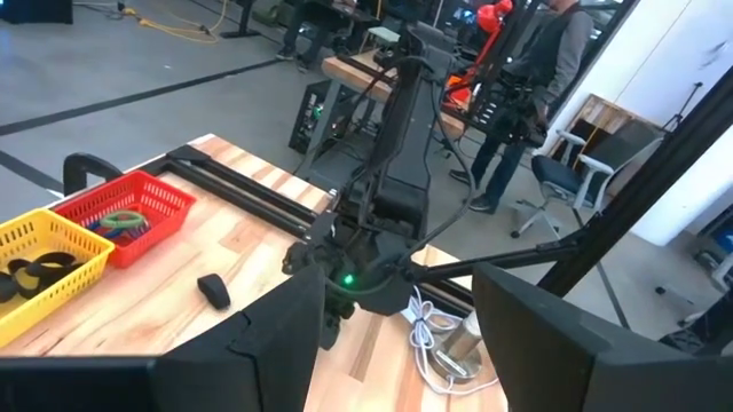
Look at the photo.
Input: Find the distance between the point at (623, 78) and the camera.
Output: About 4015 millimetres
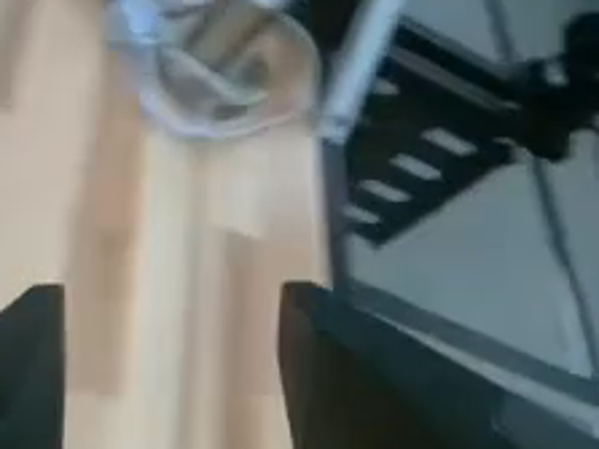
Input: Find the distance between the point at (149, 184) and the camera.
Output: About 536 millimetres
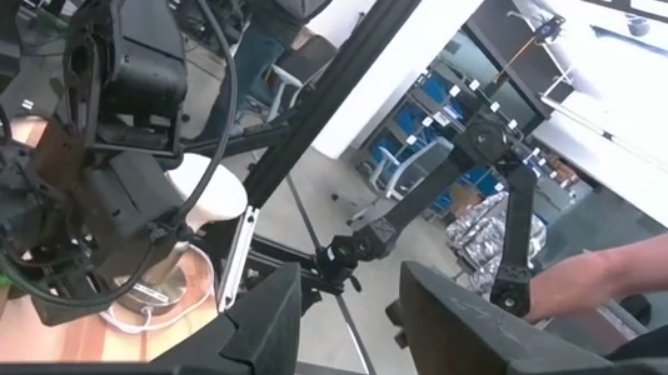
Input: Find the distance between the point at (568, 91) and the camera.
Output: About 5089 millimetres
